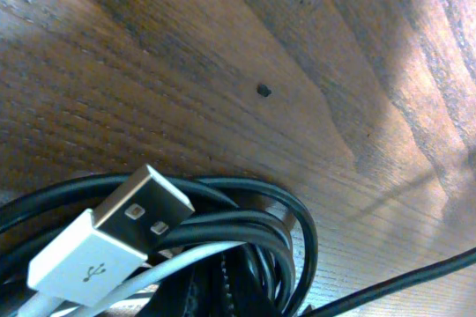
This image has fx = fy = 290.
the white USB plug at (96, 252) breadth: 0.6 inches
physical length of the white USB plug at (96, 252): 1.4 inches
